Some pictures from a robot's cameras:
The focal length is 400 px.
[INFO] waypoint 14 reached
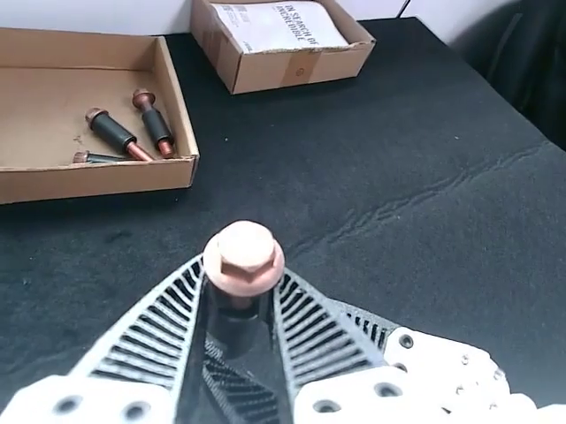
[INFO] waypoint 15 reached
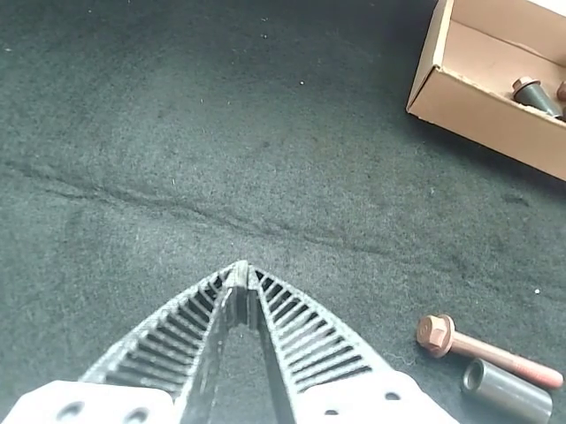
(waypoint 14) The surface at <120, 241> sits twenty-seven centimetres from the camera.
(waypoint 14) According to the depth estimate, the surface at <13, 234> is twenty-four centimetres from the camera.
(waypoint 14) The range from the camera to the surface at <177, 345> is nine centimetres.
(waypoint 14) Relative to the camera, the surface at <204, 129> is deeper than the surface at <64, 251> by nine centimetres.
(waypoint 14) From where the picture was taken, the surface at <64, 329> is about twenty-three centimetres away.
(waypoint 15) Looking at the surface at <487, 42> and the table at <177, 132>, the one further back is the surface at <487, 42>.
